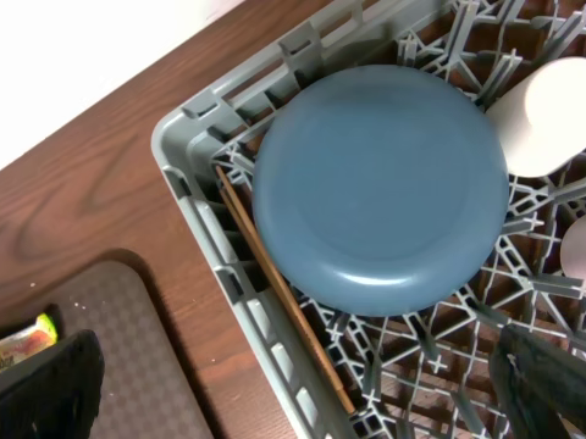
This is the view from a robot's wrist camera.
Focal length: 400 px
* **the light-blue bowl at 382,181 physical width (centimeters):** 17.7
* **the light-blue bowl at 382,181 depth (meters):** 0.271
